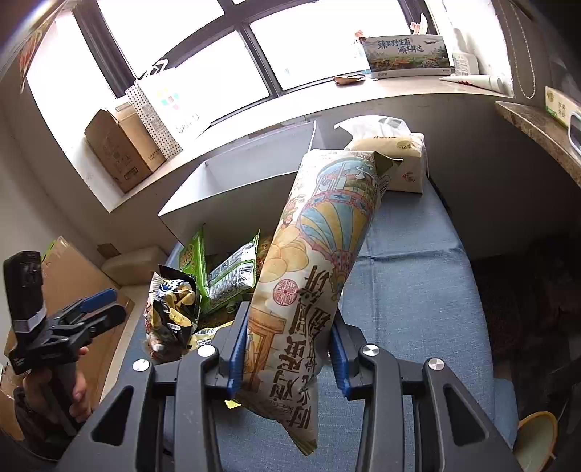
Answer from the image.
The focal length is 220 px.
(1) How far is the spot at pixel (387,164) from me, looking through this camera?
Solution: 11.4 cm
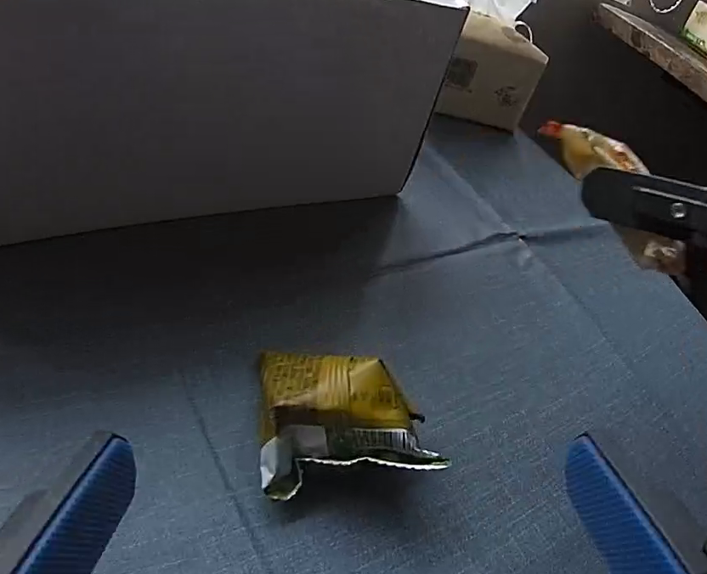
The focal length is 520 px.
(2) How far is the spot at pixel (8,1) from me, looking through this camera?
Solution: 13.3 cm
